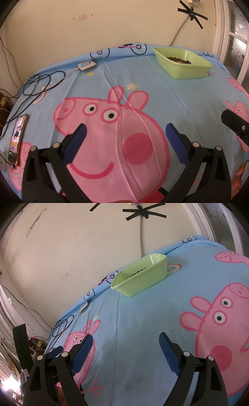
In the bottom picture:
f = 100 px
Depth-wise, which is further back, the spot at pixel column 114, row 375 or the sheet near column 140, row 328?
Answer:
the sheet near column 140, row 328
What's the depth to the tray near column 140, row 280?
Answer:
~22.9cm
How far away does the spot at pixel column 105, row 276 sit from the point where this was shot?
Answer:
~46.6cm
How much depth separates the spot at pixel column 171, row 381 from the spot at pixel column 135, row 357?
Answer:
~5.3cm
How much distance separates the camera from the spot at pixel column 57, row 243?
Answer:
~33.0cm
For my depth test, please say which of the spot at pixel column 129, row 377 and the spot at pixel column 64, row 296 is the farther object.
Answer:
the spot at pixel column 64, row 296
